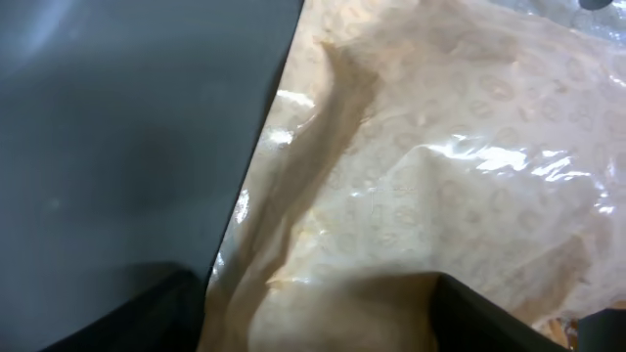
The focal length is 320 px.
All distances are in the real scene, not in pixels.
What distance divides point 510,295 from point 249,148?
0.298ft

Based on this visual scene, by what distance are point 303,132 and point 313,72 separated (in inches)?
0.79

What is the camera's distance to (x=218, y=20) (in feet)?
0.335

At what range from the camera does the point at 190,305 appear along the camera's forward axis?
91 millimetres

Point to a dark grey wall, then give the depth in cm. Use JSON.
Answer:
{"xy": [128, 127], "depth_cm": 9.6}

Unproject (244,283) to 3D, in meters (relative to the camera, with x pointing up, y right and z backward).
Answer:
(-0.030, -0.020, -0.090)

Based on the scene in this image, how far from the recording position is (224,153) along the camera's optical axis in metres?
0.101

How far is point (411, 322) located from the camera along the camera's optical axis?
0.091 m

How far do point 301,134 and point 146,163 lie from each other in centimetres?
4.9

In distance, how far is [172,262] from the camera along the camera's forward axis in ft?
0.320

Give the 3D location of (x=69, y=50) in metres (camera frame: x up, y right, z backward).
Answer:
(0.038, -0.073, -0.094)

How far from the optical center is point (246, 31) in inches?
4.08

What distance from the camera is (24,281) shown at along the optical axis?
0.298 ft

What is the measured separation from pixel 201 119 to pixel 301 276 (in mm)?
57

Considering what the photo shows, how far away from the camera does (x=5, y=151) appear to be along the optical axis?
0.090 m
